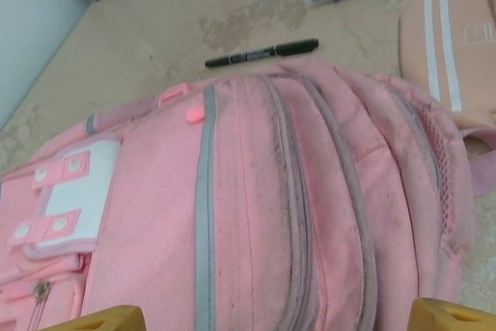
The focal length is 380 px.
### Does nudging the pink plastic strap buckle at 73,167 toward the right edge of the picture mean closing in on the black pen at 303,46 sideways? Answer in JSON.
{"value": "yes"}

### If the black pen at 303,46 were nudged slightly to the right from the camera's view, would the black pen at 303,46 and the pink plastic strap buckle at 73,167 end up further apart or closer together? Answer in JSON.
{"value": "further apart"}

